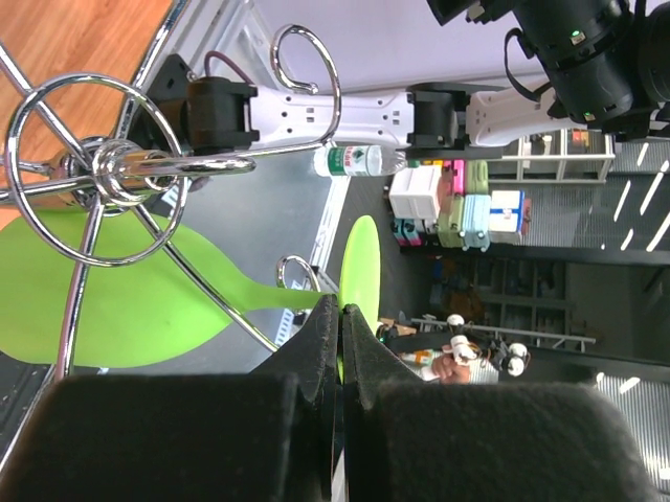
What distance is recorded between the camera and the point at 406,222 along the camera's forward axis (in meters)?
4.053

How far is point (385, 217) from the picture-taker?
3874 mm

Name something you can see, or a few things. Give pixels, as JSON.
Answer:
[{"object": "clear plastic bottle", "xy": [359, 160]}]

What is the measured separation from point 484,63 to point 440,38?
3.42 inches

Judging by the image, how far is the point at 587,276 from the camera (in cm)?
412.5

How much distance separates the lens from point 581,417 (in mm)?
33

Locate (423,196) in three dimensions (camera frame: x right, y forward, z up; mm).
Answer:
(728, 3638, 521)

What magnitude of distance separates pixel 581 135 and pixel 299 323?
13.683 feet

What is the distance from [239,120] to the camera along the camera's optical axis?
0.444 meters

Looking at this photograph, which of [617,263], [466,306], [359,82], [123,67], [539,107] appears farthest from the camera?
[466,306]

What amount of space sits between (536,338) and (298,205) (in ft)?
13.320

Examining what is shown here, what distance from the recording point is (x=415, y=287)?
191.09 inches

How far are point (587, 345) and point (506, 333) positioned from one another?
2.577ft

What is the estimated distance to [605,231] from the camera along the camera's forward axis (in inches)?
153.15

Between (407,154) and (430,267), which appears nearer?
(407,154)

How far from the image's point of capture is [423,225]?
4.011m

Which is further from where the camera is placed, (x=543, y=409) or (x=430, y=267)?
(x=430, y=267)

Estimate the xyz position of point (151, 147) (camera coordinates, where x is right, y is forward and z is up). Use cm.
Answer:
(-23.2, 49.5, 13.0)
